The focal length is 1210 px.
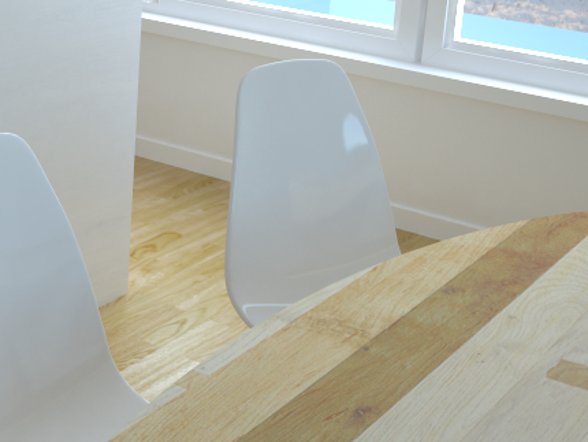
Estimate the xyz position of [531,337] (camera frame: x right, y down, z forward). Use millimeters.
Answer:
(306, 148, 1671)

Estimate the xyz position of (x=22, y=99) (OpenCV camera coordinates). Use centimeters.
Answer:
(-64, -28, 280)

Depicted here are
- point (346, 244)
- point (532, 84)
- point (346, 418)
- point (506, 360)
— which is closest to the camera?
point (346, 418)

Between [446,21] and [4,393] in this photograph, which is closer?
[4,393]

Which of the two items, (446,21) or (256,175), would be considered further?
(446,21)

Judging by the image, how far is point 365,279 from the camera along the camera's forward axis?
1794mm

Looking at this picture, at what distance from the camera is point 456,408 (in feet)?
4.81

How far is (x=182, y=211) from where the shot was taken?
4.06m

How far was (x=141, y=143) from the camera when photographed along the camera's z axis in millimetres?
4545

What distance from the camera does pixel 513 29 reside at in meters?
3.83

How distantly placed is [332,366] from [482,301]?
1.05ft

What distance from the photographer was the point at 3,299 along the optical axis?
1758mm

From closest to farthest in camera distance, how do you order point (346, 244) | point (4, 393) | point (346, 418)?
point (346, 418), point (4, 393), point (346, 244)

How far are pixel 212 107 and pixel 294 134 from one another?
205 cm

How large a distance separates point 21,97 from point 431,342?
149 centimetres

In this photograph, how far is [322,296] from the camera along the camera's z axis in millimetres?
1725

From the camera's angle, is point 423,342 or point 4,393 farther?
point 4,393

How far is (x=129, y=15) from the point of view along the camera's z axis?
3.08 m

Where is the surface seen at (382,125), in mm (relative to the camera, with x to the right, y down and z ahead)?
(287, -316, 4036)

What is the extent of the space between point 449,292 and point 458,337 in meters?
0.15

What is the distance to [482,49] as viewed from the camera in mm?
3878

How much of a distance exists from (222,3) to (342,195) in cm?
206

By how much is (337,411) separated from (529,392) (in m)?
0.25
